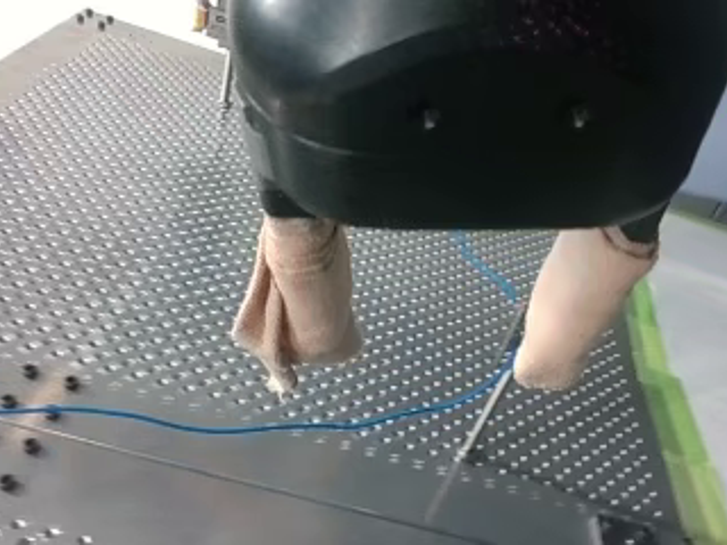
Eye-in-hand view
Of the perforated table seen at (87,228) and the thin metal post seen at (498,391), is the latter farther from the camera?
No
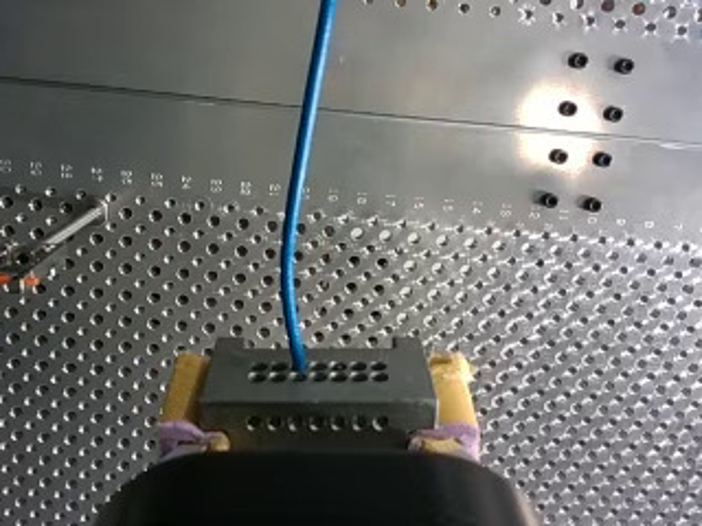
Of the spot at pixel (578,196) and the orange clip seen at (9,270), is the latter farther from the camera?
No
